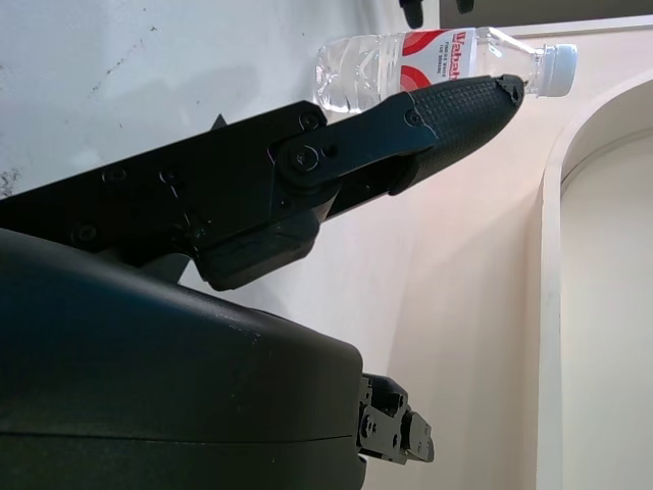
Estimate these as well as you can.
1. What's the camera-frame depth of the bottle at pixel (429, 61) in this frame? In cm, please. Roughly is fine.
27
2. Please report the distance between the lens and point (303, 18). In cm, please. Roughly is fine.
27
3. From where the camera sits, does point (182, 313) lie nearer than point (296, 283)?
yes
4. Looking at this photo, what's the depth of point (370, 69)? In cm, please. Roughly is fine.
28
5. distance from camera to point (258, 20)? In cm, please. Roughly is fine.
23
